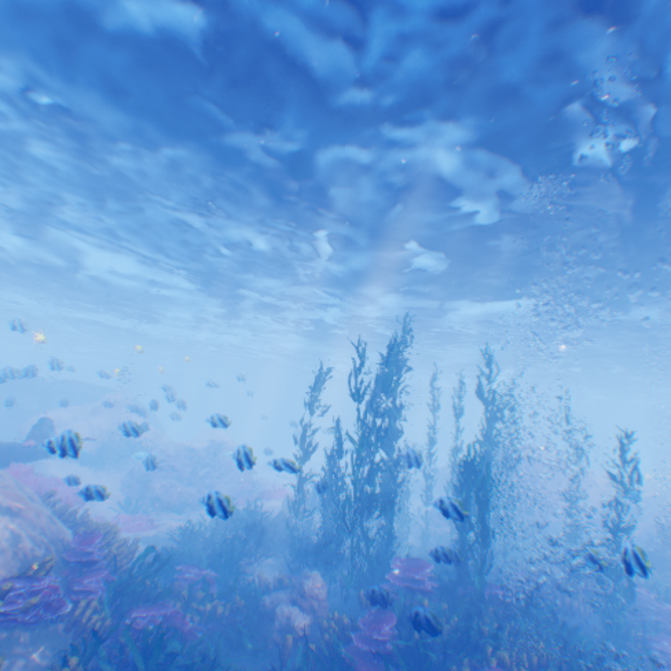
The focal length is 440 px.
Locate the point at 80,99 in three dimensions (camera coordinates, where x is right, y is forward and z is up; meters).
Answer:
(-6.60, 11.48, 6.07)

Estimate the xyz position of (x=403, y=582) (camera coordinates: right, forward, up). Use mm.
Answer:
(1668, 10679, -6091)

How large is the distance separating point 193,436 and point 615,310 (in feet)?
90.3

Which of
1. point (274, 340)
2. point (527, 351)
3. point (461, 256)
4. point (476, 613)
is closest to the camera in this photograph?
point (476, 613)

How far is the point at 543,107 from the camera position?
397 inches

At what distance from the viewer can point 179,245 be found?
20762 millimetres

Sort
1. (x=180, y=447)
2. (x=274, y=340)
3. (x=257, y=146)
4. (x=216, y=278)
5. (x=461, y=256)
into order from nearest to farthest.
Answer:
(x=257, y=146) < (x=461, y=256) < (x=216, y=278) < (x=180, y=447) < (x=274, y=340)

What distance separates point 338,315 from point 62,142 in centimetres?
1949

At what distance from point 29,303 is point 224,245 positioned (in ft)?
91.8

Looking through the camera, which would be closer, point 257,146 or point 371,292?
point 257,146

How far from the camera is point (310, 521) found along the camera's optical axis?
18.7 m

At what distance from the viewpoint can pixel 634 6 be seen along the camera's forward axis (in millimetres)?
7669

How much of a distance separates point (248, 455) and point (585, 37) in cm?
1016

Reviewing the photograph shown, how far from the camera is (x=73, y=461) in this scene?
82.8 feet

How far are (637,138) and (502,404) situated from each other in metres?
9.28

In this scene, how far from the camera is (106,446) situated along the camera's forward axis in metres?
27.1

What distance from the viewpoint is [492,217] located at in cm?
1511

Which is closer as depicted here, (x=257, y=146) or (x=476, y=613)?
(x=476, y=613)

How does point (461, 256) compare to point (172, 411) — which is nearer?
point (461, 256)

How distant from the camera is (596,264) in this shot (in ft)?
58.6

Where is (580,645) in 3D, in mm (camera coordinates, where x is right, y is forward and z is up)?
(5566, 9846, -7053)

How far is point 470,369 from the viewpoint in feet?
152

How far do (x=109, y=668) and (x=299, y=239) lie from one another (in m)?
15.1
